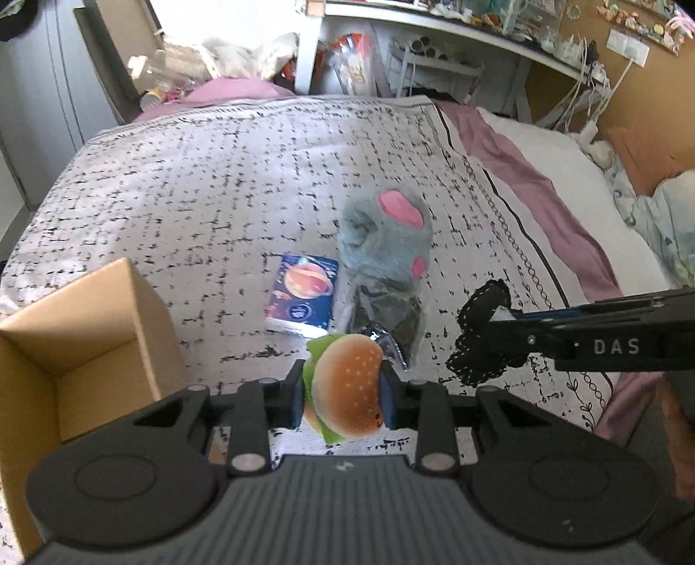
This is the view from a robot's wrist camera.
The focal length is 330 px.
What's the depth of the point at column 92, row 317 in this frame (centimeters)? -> About 20.3 cm from the camera.
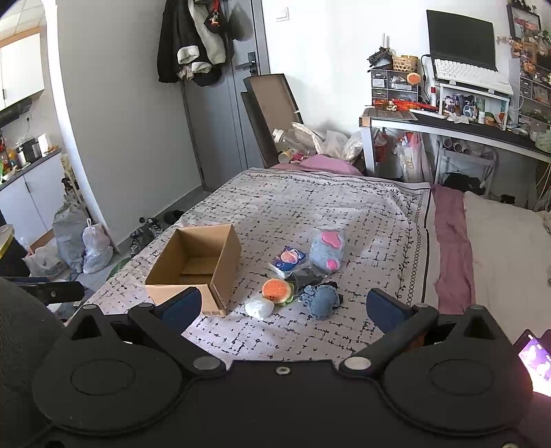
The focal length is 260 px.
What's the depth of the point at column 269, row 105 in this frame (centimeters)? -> About 118.4 cm from the camera.
